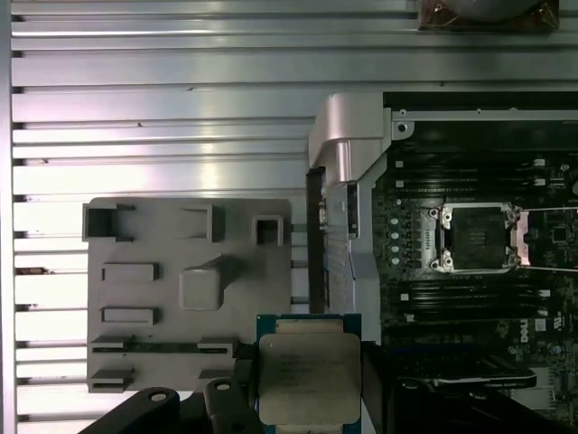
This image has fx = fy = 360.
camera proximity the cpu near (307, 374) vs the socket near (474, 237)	The cpu
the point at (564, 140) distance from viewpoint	33.6 centimetres
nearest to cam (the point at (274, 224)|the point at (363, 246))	The point at (363, 246)
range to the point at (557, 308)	38.2 centimetres
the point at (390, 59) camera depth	40.0 centimetres
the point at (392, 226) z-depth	37.9 centimetres
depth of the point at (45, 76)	39.0 centimetres
